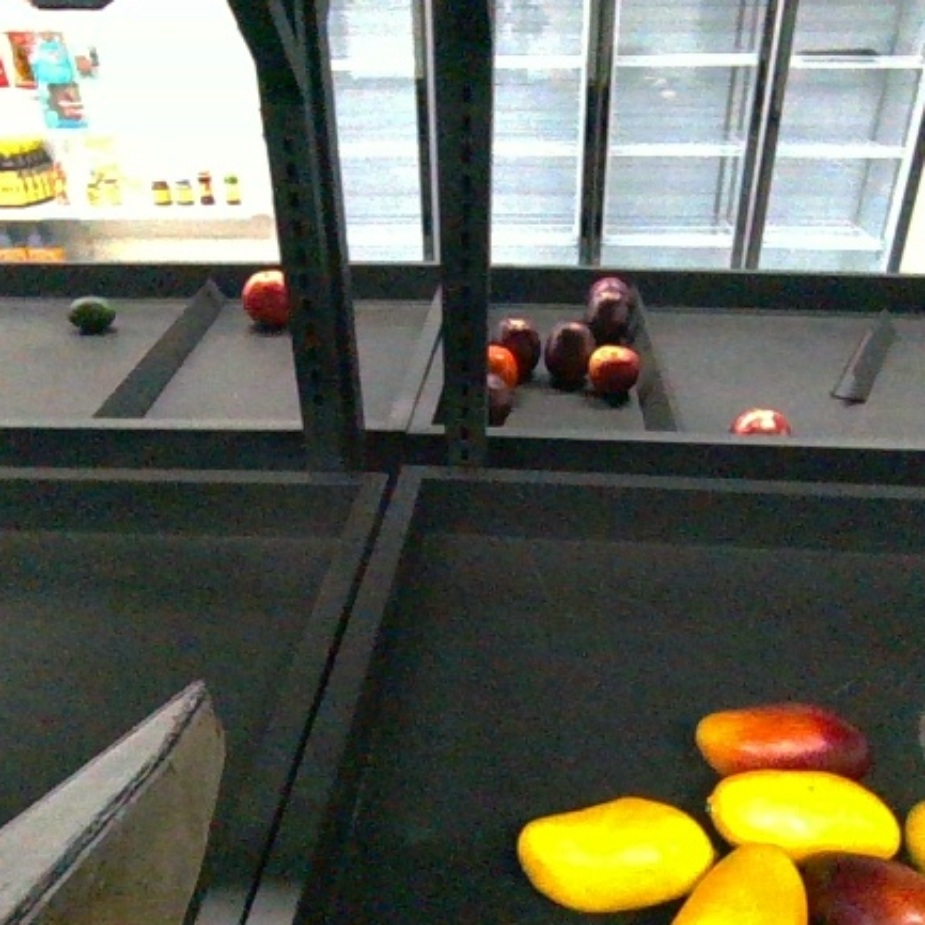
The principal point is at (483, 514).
Operator: Write the position of the mango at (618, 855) relative to the camera as x, y, z, in mm, using the axes x right, y down, z forward.
Robot: (83, 209, 519)
Operator: Please provide the camera-relative position of the avocado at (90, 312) as an (x, y, z) triple in mm, using the convention x right, y down, z forward.
Robot: (-700, -360, 1509)
